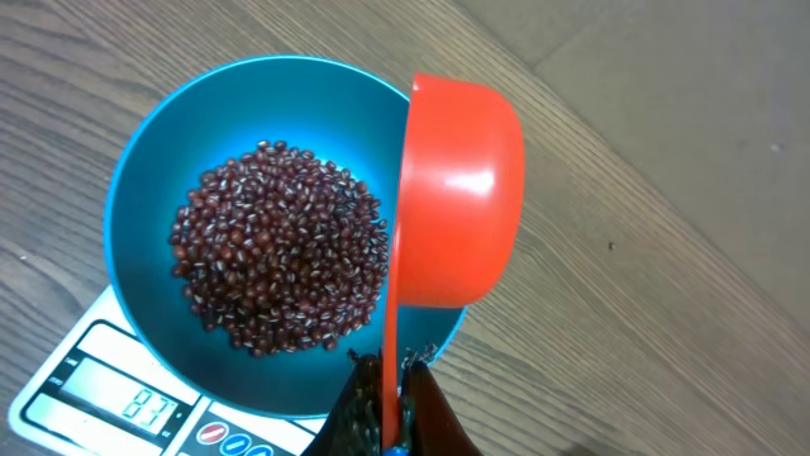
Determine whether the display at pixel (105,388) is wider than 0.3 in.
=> Yes
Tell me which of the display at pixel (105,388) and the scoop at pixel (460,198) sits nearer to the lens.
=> The scoop, I think.
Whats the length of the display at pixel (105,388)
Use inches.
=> I make the display at pixel (105,388) about 2.0 in.
